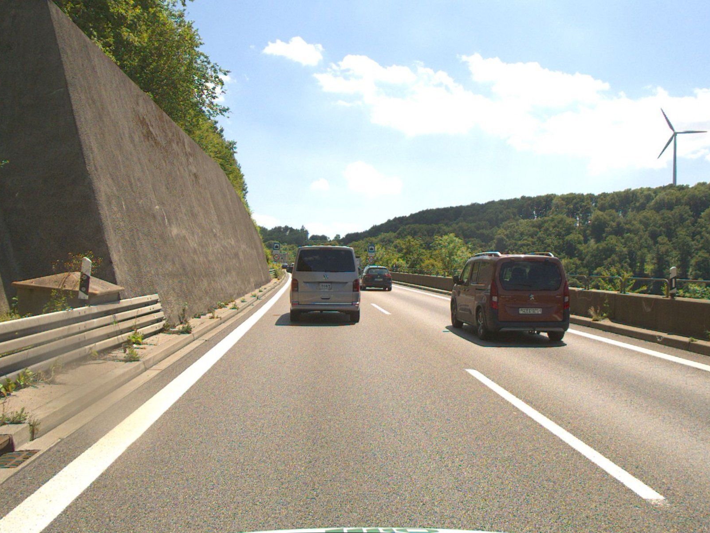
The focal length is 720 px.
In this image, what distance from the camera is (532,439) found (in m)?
6.47

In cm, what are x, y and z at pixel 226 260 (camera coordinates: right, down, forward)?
(-494, -22, 2741)

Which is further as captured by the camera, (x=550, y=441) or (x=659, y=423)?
(x=659, y=423)

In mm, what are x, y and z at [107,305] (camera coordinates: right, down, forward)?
(-3790, 567, 10916)

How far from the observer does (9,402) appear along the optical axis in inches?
278

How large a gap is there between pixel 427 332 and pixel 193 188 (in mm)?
10860

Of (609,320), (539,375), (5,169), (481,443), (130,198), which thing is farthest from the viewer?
(609,320)

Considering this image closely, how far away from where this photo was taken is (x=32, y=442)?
5882mm

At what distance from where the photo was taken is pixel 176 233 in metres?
18.5

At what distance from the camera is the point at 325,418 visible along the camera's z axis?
23.8ft

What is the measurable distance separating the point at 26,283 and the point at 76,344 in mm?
2975

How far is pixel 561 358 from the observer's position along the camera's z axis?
41.3 feet

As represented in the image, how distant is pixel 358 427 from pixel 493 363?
16.6ft

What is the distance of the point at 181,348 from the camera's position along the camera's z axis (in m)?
12.6

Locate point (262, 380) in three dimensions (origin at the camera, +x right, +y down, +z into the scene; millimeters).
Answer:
(-1225, 1438, 9473)

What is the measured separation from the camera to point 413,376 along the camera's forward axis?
1007 centimetres

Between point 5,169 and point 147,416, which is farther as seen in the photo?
point 5,169

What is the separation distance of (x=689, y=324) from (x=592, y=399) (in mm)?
7753

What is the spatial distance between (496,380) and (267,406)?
3.56m

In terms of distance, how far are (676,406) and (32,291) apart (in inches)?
335

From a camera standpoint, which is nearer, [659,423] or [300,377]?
[659,423]

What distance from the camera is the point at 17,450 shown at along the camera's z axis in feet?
18.7

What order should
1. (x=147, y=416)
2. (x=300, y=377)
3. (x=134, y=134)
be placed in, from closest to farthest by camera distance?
(x=147, y=416)
(x=300, y=377)
(x=134, y=134)
